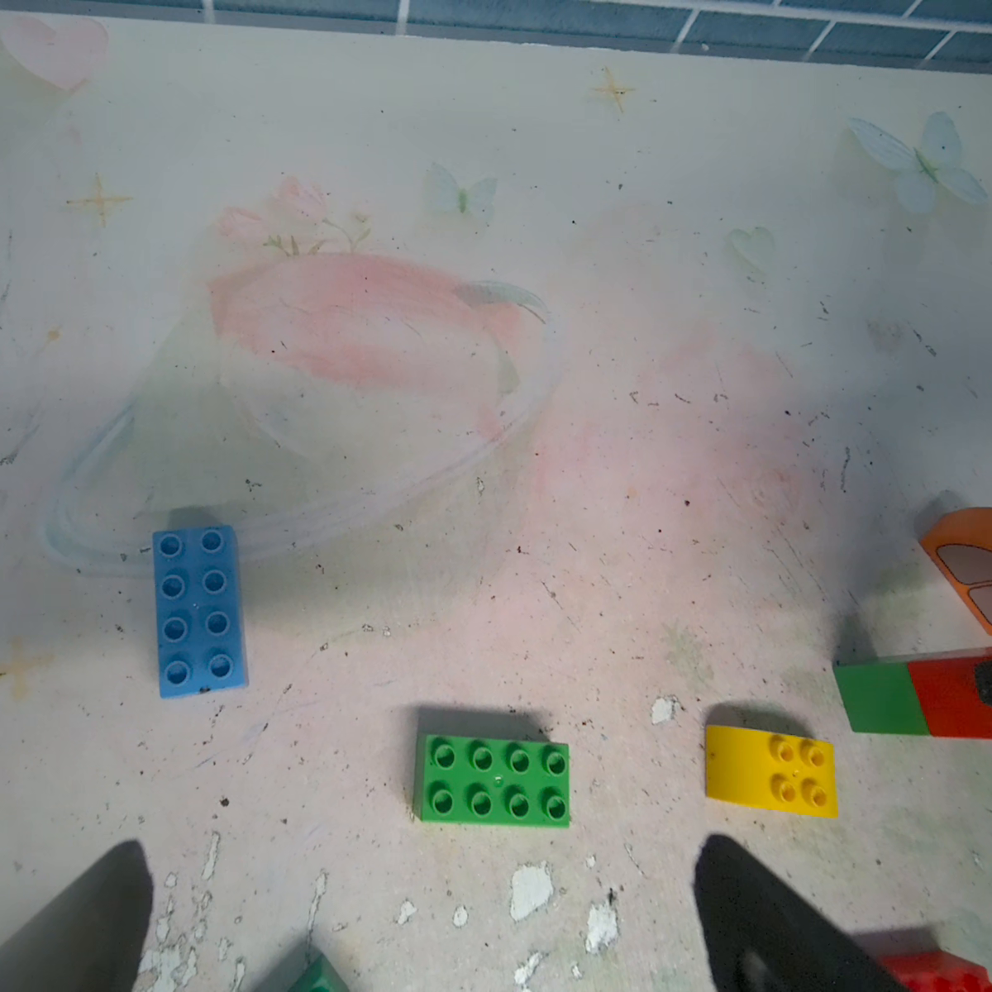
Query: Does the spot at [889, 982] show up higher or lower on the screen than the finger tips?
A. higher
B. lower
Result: B
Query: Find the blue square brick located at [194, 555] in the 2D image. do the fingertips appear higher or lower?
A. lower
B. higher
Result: A
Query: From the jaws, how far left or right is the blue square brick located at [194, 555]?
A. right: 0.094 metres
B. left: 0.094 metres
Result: B
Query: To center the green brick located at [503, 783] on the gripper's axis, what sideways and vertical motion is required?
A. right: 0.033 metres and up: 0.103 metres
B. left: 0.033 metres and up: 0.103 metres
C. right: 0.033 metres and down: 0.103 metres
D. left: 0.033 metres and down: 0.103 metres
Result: C
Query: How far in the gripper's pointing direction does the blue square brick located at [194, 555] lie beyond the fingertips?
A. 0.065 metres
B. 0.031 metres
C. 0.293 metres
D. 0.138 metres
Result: D
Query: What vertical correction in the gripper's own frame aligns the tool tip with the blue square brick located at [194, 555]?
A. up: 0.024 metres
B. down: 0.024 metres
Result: B
